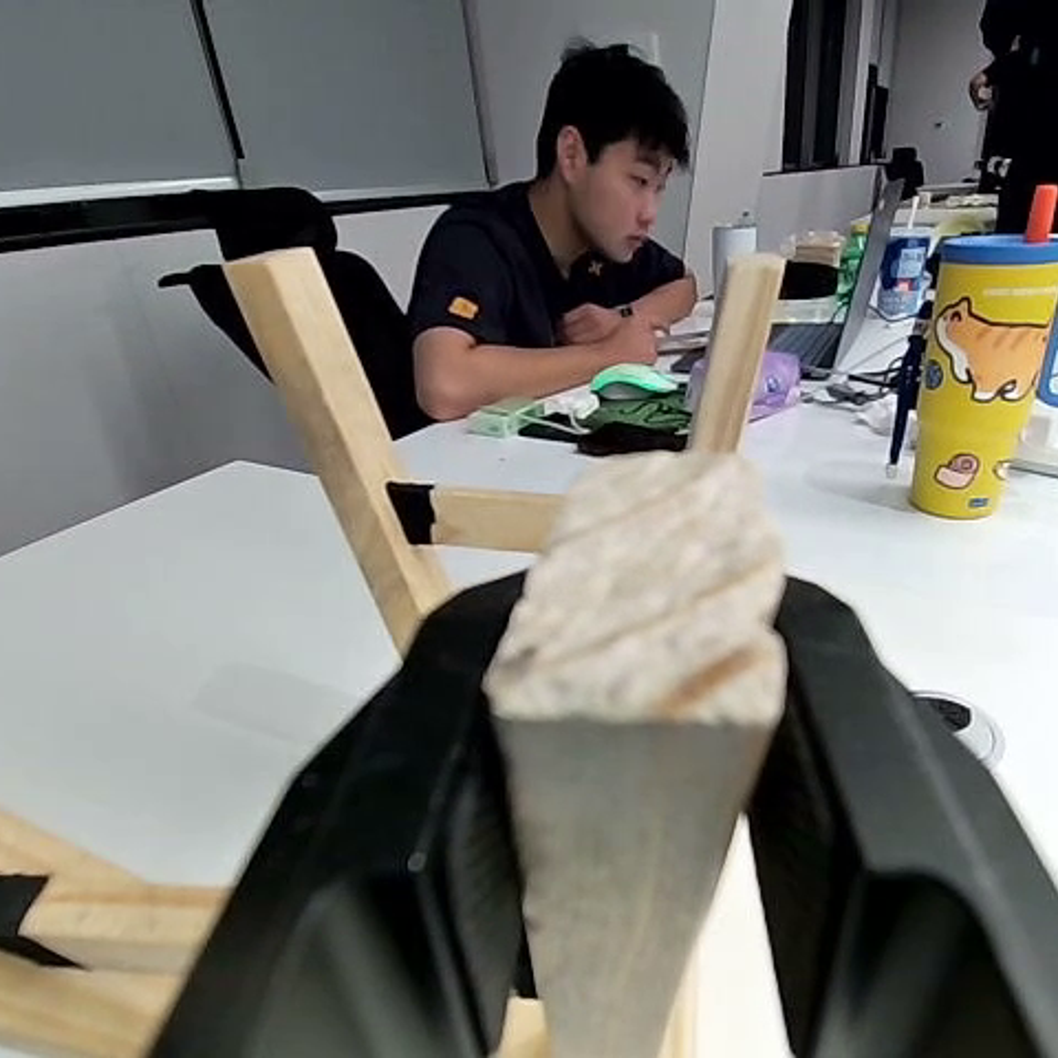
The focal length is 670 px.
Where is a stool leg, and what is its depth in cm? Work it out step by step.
Location: (638, 598)
Endpoints: (505, 758), (765, 752)
Size in pixels = √((765 − 505)² + (758 − 752)²) = 260 px
Real size ≈ 2.4 cm
Distance from the camera = focal length × real size / size in pixels = 670 × 2.4 / 260 = 6.2 cm
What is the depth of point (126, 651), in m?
0.452
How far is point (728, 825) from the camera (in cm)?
6.7
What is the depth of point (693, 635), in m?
0.064
